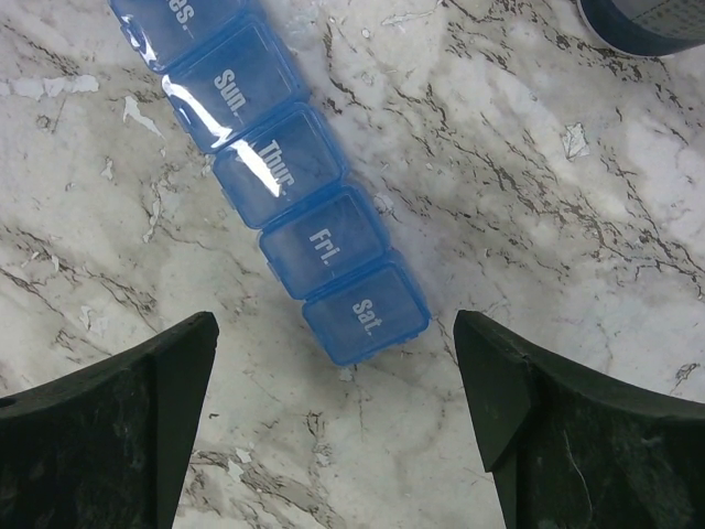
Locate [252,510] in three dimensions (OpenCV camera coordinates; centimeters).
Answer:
(-5.0, 12.0, 21.1)

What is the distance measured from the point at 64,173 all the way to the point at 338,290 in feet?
0.402

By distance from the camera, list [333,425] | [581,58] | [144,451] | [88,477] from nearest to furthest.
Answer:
[88,477] → [144,451] → [581,58] → [333,425]

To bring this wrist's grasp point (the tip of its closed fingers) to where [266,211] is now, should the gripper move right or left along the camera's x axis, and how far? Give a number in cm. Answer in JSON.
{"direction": "left", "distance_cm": 2.2}

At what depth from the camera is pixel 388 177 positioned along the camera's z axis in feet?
0.513

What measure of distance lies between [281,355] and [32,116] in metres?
0.136

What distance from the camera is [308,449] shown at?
0.195m

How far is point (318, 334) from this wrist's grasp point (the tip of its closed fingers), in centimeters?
0.9

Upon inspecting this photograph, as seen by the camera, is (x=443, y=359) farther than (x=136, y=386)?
Yes

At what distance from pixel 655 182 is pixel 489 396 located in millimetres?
97

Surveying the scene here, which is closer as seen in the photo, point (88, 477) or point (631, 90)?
point (88, 477)

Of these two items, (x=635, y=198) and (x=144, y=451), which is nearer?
(x=144, y=451)

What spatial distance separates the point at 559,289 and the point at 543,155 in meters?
0.049

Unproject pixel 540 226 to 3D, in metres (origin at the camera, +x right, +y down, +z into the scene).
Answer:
(0.066, -0.014, 0.155)

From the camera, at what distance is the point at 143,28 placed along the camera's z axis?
130 millimetres

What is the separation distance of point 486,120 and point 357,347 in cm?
9.0

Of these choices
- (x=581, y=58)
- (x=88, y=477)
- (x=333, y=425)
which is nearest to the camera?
(x=88, y=477)

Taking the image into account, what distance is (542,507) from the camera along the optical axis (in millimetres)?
86

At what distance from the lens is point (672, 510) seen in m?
0.056

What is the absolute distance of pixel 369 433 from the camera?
0.189 m

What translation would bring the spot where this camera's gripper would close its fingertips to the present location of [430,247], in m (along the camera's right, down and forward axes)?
(0.035, -0.025, 0.013)

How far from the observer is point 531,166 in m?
0.149

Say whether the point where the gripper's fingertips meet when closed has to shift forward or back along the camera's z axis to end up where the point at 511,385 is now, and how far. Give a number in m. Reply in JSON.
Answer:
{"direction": "back", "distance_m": 0.050}

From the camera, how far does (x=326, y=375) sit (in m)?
0.183

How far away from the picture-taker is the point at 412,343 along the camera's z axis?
0.174 meters

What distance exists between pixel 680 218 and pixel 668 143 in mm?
26

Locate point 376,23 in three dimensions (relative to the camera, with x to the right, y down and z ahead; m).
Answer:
(0.007, -0.080, 0.143)
